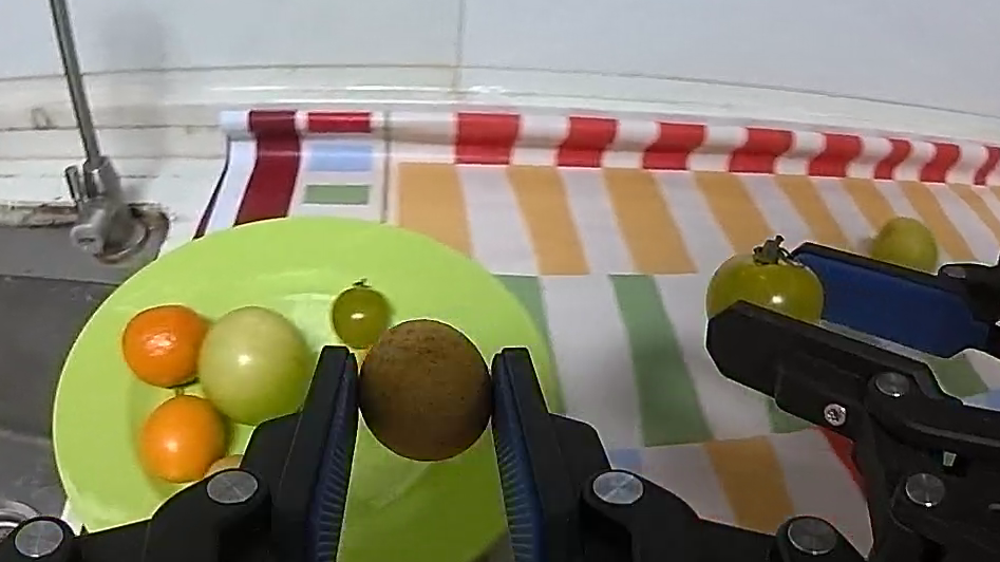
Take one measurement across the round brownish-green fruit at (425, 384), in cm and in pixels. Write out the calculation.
True span ≈ 2.7 cm
Endpoints: (425, 319), (425, 461)
Span in the image = 461 − 319 = 142 px
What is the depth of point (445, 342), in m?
0.117
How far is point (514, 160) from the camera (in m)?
0.438
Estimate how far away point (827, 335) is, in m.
0.111
